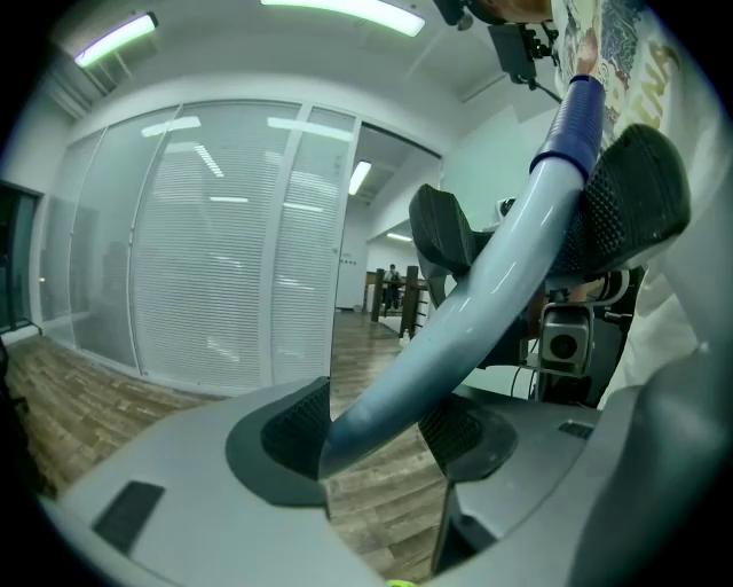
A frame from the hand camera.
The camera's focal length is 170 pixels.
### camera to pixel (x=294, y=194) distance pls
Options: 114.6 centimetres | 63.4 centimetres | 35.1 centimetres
114.6 centimetres

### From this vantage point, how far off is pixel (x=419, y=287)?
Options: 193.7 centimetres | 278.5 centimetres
278.5 centimetres

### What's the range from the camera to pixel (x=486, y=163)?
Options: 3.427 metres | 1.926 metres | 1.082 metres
1.082 metres

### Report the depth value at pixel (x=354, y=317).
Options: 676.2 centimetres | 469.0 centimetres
469.0 centimetres

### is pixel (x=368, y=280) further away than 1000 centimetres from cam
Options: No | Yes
No

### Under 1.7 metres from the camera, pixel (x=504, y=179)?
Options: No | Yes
Yes

